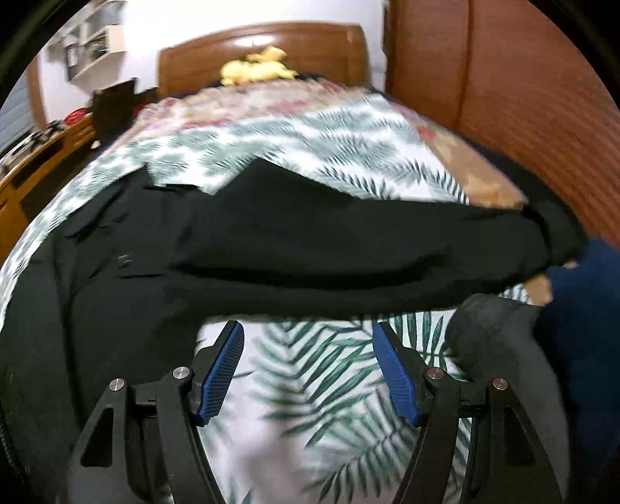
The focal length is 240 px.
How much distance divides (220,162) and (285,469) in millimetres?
437

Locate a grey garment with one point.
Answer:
(492,333)

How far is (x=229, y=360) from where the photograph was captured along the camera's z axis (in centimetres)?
9.0

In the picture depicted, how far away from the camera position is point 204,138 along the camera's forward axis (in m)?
0.512

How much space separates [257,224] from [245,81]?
133.3cm

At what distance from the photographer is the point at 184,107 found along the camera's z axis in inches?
35.95

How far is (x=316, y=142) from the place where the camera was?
1.302ft

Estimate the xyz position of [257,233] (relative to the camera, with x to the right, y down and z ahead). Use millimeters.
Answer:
(-45, -28, 212)

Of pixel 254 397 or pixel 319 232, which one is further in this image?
pixel 319 232

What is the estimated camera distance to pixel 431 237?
212mm

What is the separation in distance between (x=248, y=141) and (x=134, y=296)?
0.389 m

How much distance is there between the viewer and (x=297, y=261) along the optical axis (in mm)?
197

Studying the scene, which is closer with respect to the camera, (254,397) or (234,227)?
(254,397)

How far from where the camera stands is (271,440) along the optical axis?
0.389 feet

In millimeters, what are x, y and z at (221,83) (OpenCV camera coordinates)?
(-501, -1054, 1049)

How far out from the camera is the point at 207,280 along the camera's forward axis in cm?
20.0

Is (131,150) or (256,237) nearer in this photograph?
(256,237)

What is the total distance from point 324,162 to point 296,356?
0.282 meters
